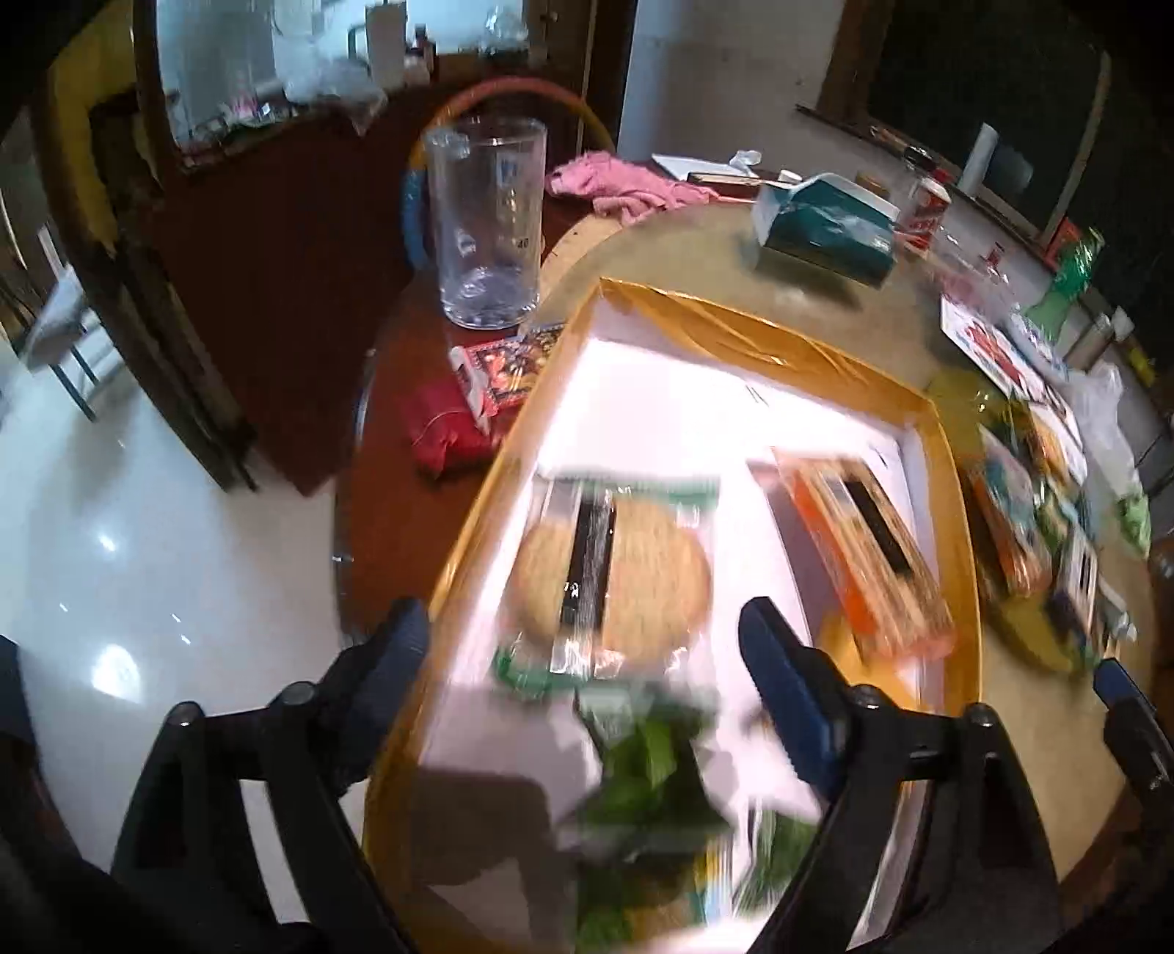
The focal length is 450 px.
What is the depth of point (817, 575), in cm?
18.8
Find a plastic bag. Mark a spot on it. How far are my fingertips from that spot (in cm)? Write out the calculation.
Where the fingertips would meet: pixel (581, 602), depth ~ 13.1 cm
Plastic bag: pixel (609, 591), depth ~ 16.0 cm
Ahead = object depth - fingertip depth = 16.0 - 13.1 = 2.9 cm
Right of the fingertips ~ 1.0 cm
Down from the fingertips ~ 0.4 cm
Straight-line distance = sqrt(ahead**2 + right**2 + down**2) = sqrt(2.9**2 + 1.0**2 + 0.4**2) = 3.1 cm
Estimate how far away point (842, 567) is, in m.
0.158
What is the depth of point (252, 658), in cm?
79.6
